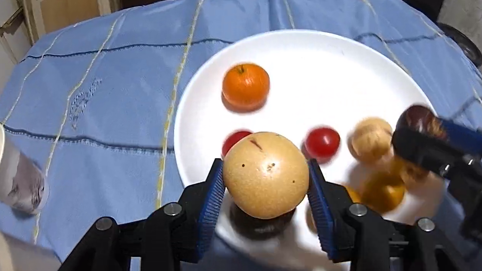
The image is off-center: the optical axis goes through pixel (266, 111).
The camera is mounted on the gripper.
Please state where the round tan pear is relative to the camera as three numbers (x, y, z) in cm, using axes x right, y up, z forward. (0.1, -2.9, 9.7)
